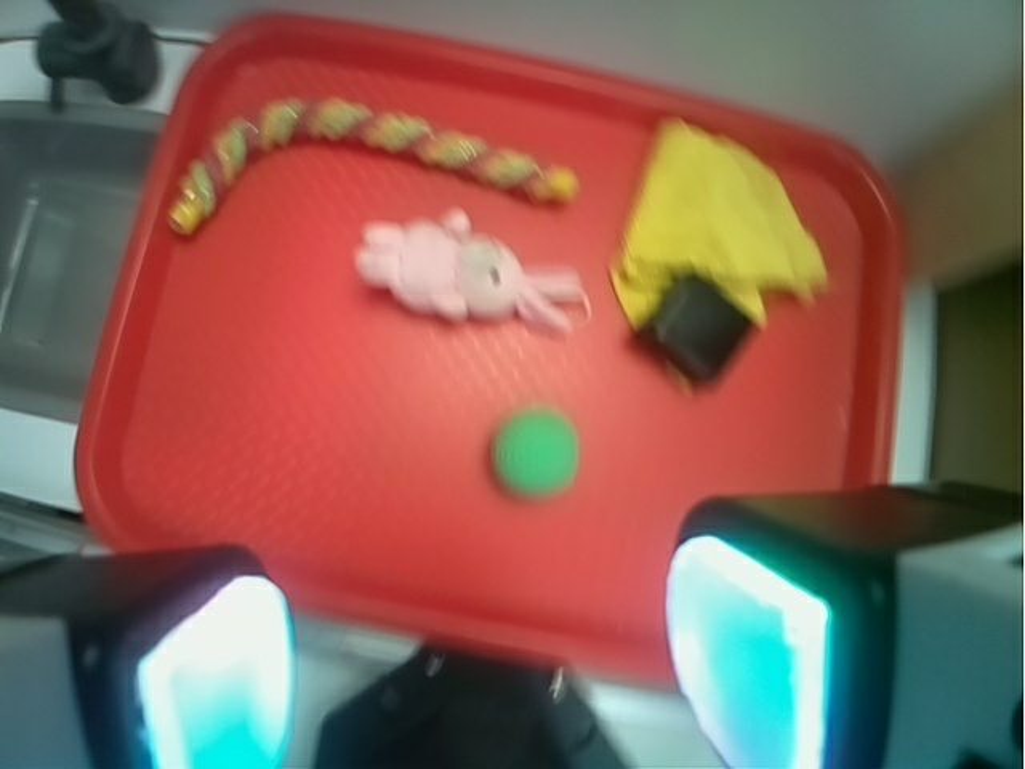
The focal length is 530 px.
In the real world, how wide is the tray (centimetres)? Round it. Just the number.
40

How far is the plush toy near [454, 273] from me, looking through this camera (centimetres)? Round it. Just the number.
24

What is the depth value of the tray (centimetres)? Round it. Just the number.
26

